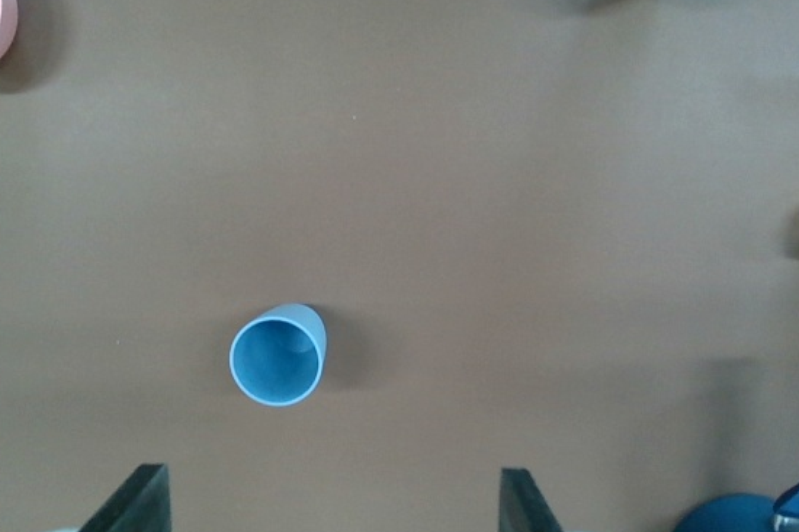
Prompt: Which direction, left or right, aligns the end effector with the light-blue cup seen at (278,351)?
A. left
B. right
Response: A

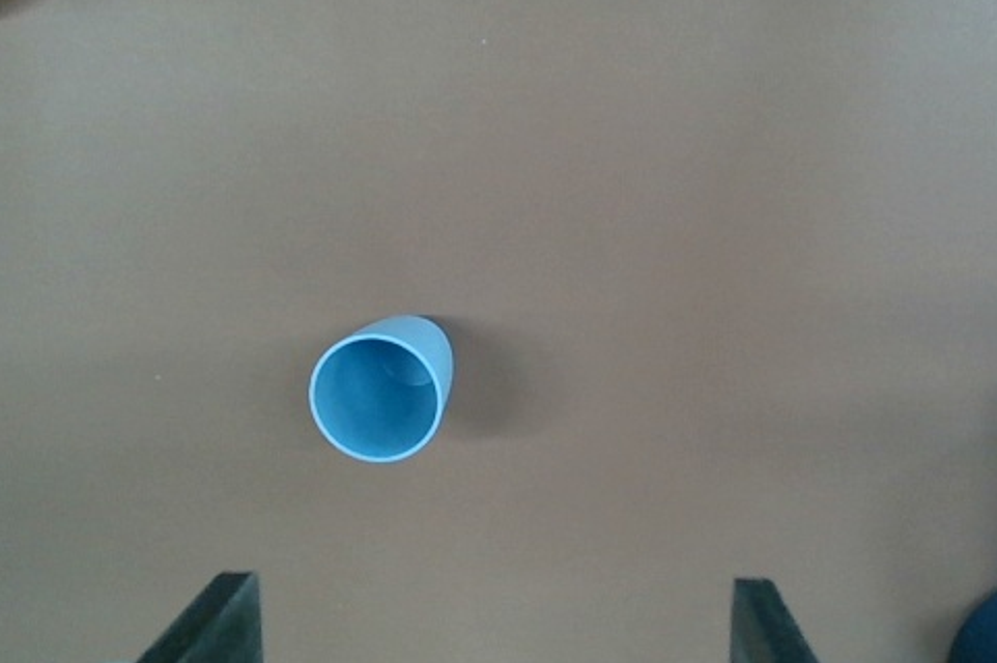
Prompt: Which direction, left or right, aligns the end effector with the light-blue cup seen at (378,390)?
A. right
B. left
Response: B

